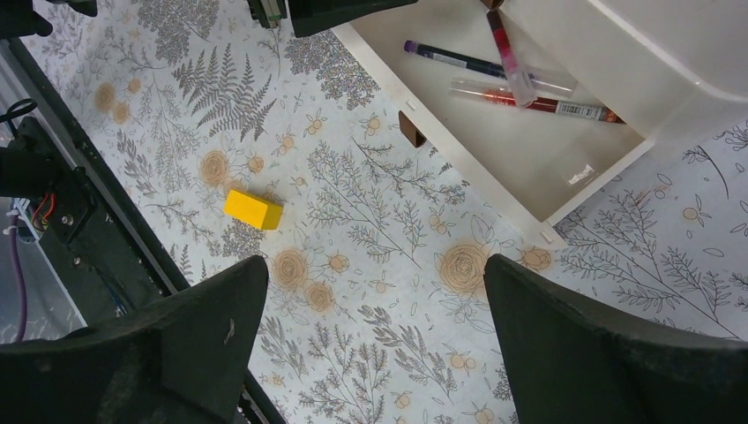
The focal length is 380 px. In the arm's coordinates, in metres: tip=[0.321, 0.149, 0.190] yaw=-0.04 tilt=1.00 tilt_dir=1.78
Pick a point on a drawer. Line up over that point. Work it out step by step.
Drawer: pixel (536, 158)
Going straight down, the gripper lands at: (457, 254)
Gap right in the image ~ 0.065 m
Gap up in the image ~ 0.076 m
Image right, in the arm's axes = (cos(yaw), sin(yaw)) = (cos(-0.04), sin(-0.04)) = (0.999, -0.040)
Image up, in the arm's axes = (-sin(yaw), cos(yaw)) = (0.040, 0.999)
Move = gap right * image right + gap up * image up = 0.065 * (0.999, -0.040) + 0.076 * (0.040, 0.999) = (0.068, 0.073) m
New position = tip + move = (0.321, 0.149) + (0.068, 0.073) = (0.389, 0.222) m
Length of the move = sqrt(0.068**2 + 0.073**2) = 0.100 m
Lined up already (within 0.02 m)? 0.100 >= 0.02, so no
